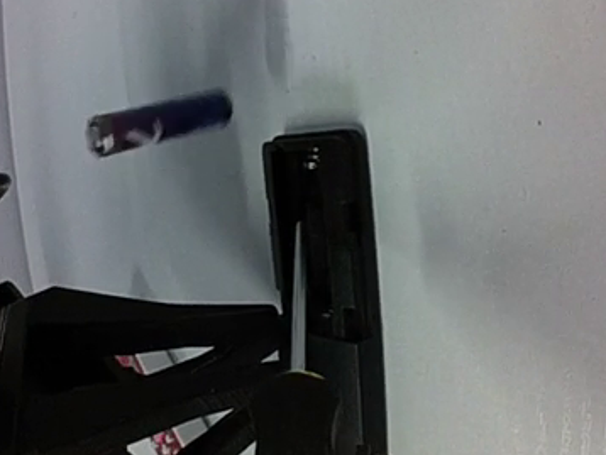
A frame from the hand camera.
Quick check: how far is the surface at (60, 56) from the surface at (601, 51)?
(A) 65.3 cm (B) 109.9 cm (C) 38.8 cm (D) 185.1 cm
C

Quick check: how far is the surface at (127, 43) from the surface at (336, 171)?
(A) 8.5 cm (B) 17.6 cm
B

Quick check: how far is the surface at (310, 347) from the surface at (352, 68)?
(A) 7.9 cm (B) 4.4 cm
A

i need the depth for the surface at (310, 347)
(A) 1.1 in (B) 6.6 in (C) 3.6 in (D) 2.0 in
B

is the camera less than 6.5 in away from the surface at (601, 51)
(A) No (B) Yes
B

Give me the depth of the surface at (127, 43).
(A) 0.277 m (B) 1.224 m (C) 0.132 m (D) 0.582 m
A

